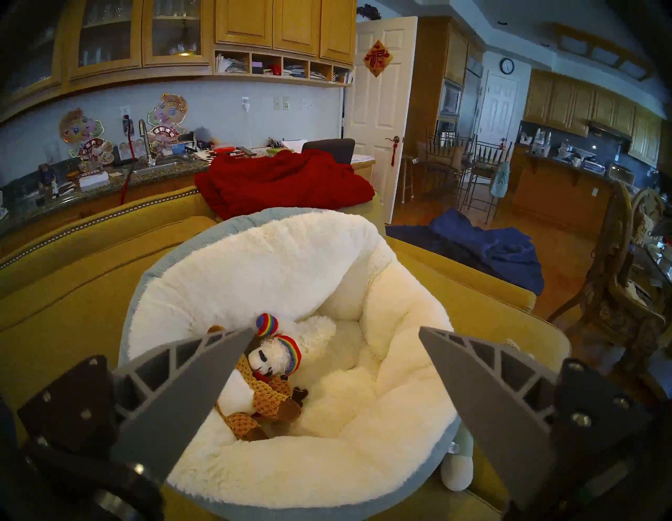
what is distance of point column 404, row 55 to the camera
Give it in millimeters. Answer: Approx. 2045 mm
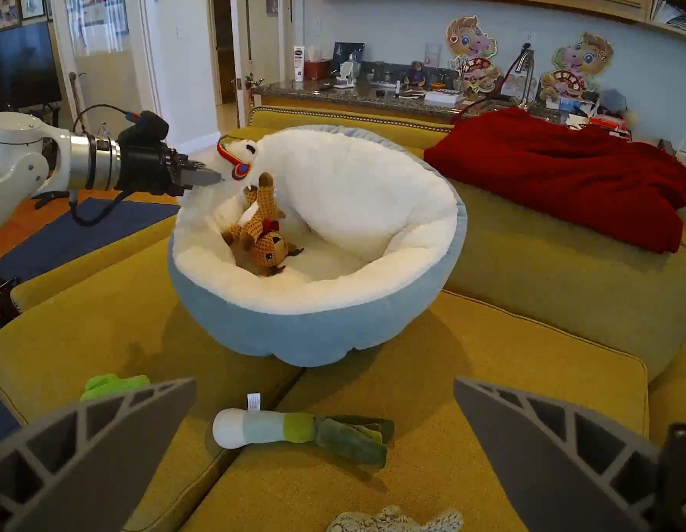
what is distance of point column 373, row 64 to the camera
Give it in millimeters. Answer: Approx. 2177 mm
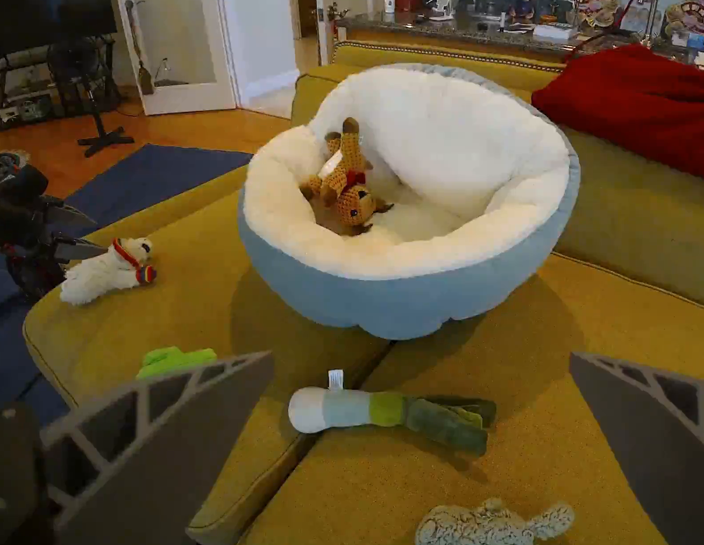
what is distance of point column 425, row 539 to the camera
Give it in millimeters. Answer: Approx. 391 mm
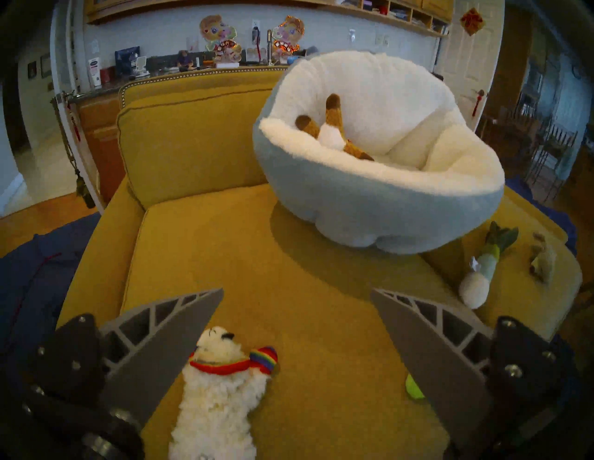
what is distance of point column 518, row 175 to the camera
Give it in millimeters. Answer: Approx. 2584 mm
